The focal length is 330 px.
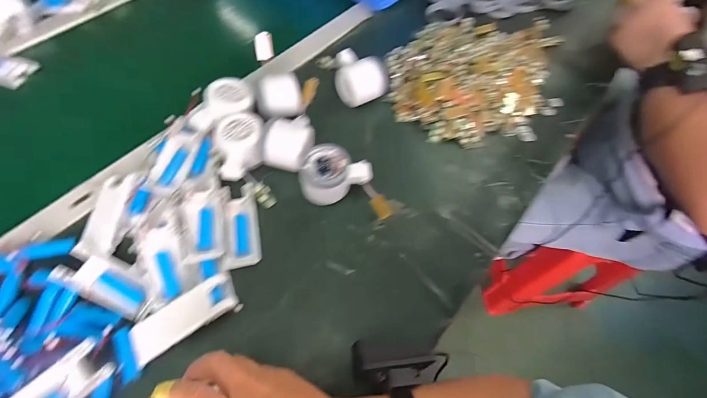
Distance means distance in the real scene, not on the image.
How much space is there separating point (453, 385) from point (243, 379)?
17.7 centimetres

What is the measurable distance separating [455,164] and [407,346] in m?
0.255

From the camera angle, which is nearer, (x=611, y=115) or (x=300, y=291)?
(x=300, y=291)

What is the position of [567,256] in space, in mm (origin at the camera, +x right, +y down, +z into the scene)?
(478, 128, 741)

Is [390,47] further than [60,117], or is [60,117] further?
[60,117]

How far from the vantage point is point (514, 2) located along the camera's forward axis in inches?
23.98

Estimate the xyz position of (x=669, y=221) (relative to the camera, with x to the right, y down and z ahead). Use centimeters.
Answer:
(51.6, 3.6, 54.2)

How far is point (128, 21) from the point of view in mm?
641

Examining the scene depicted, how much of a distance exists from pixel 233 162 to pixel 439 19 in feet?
1.497

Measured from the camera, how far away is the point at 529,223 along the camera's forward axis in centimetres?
67.3

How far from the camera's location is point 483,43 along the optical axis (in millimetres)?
525

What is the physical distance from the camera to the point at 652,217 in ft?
1.855

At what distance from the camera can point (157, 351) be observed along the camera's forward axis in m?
0.323

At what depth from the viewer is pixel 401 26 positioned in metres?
0.594

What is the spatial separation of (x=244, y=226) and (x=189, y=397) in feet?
0.614

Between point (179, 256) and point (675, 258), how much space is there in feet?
2.621

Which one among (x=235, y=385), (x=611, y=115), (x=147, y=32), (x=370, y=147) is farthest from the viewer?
(x=147, y=32)

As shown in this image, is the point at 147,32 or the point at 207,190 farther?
the point at 147,32

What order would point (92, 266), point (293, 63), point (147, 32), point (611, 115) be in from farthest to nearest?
point (147, 32), point (611, 115), point (293, 63), point (92, 266)

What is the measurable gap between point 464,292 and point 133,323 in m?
0.356

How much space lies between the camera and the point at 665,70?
1.406ft

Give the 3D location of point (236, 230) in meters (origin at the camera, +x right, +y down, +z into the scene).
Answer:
(-0.137, 0.037, 0.390)

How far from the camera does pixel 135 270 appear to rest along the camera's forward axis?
1.176ft
